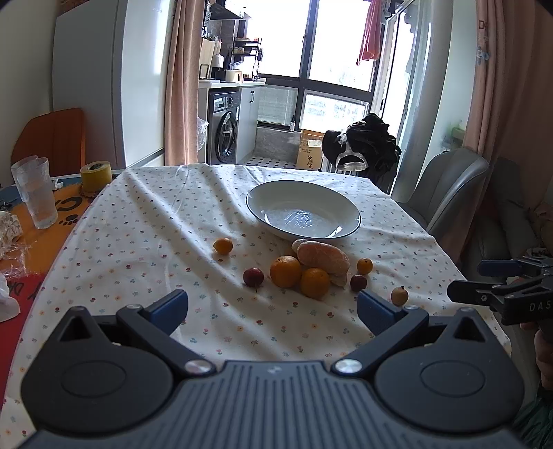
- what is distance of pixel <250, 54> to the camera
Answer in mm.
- Roughly 2389 mm from the viewpoint.
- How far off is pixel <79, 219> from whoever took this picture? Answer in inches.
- Pixel <79, 219> sits about 15.7 in away.
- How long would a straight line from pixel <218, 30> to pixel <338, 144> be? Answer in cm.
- ~225.5 cm
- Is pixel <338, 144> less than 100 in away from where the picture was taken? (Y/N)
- Y.
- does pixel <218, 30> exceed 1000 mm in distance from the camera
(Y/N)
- Y.
